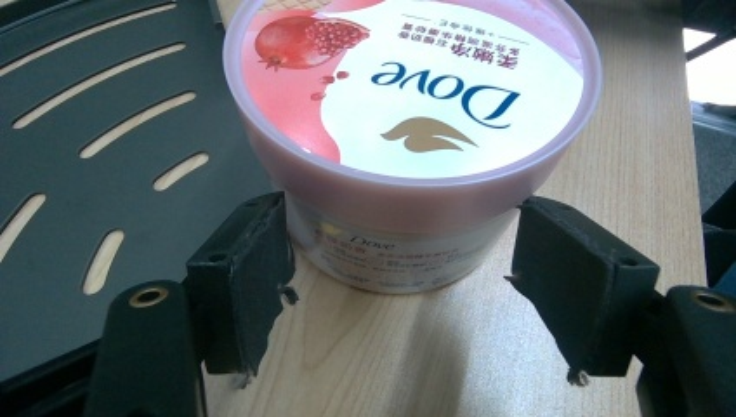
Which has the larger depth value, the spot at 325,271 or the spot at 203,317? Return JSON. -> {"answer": "spot at 325,271"}
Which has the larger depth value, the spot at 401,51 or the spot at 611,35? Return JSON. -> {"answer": "spot at 611,35"}
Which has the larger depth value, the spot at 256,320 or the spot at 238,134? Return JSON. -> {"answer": "spot at 238,134"}
